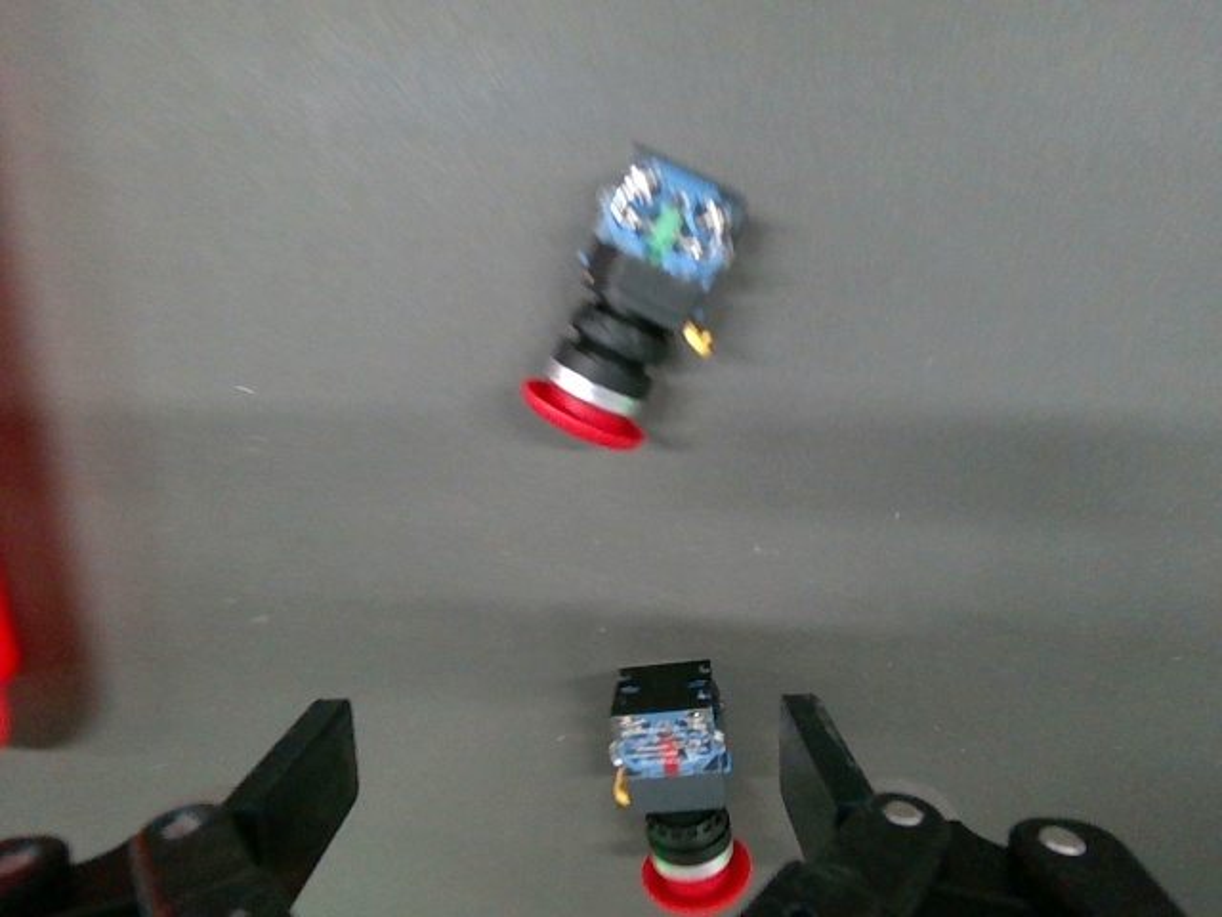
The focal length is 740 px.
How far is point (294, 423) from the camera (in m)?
0.251
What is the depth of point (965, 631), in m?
0.246
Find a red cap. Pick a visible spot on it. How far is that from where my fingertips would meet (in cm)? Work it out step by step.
Where the fingertips would meet: at (570, 746), depth ≈ 16.4 cm
Red cap: at (566, 411), depth ≈ 20.8 cm
Forward = object depth - fingertip depth = 20.8 - 16.4 = 4.4 cm
Right of the fingertips ≈ -0.4 cm
Down from the fingertips ≈ -7.8 cm
Total distance = √(forward² + right² + down²) = √(4.4² + (-0.4)² + (-7.8)²) = 9.0 cm
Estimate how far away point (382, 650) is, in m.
0.273
